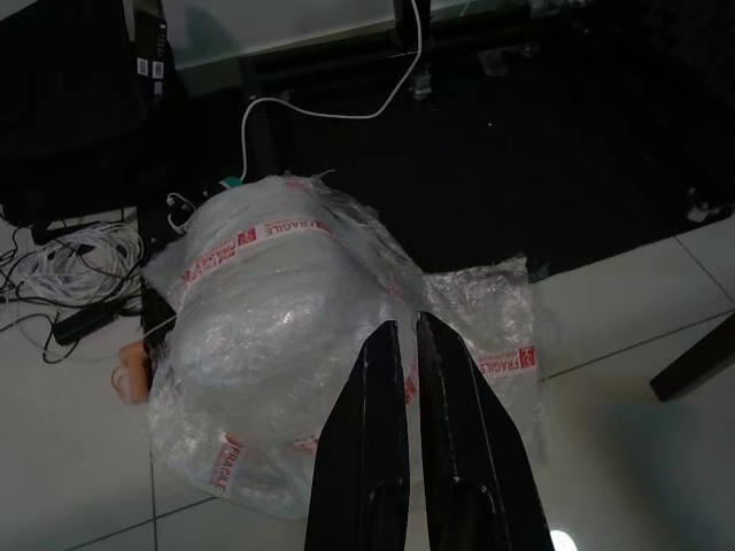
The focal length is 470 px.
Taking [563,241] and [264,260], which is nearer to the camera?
[264,260]

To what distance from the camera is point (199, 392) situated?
552mm

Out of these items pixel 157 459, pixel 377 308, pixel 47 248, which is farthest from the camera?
pixel 47 248

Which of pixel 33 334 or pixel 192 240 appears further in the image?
pixel 33 334

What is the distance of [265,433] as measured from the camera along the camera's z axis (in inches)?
23.99

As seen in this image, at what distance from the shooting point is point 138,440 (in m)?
0.81

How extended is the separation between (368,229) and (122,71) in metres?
0.56

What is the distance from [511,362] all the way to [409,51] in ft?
2.48

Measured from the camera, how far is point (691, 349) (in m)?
0.71

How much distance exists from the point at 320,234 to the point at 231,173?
0.53 meters

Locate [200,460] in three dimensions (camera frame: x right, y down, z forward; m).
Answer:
(-0.269, 0.285, 0.739)

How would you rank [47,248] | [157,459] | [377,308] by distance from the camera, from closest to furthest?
[377,308]
[157,459]
[47,248]

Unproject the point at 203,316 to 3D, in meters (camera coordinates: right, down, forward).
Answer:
(-0.200, 0.043, 0.561)

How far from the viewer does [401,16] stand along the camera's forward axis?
1.05m

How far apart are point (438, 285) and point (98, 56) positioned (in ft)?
2.55

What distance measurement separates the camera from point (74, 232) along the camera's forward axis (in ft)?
3.33

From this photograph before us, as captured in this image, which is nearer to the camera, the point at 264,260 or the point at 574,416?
the point at 264,260

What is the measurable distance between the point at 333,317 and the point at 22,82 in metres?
0.84

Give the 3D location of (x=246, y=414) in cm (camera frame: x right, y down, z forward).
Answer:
(-15.5, 16.8, 58.4)

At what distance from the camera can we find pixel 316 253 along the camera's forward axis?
1.997 feet

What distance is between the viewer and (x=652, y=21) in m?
1.05

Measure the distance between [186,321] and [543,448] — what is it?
0.59 metres

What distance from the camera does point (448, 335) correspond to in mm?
93
